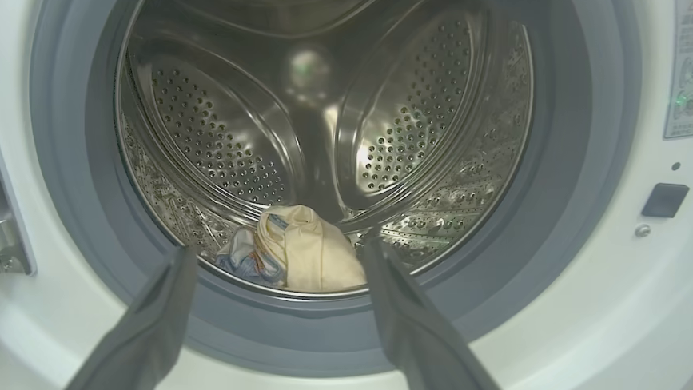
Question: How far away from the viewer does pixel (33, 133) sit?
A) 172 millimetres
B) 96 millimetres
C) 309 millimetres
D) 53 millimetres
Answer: A) 172 millimetres

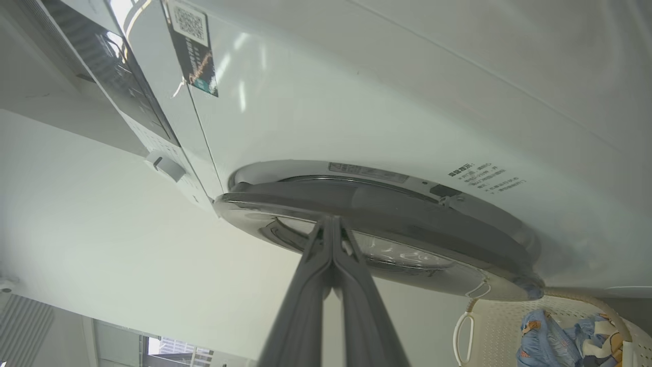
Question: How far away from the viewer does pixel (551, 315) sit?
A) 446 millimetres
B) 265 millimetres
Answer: A) 446 millimetres

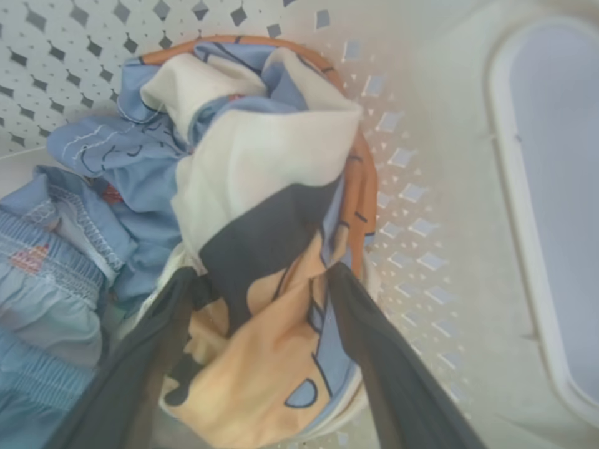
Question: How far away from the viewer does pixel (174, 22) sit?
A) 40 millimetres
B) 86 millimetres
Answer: B) 86 millimetres

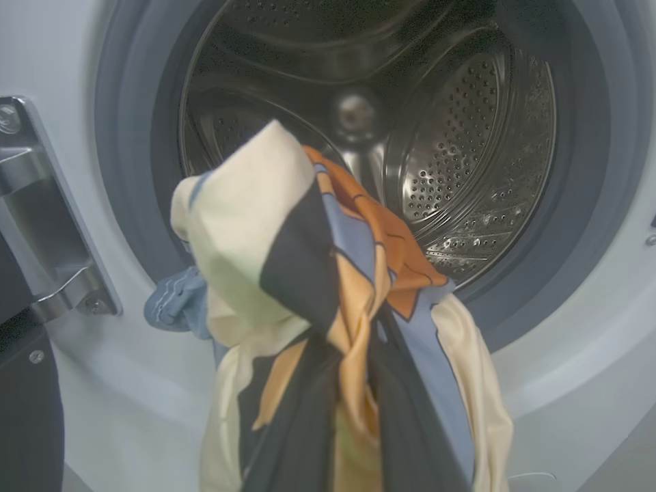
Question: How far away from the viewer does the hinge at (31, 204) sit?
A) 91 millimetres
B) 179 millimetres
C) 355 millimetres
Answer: B) 179 millimetres

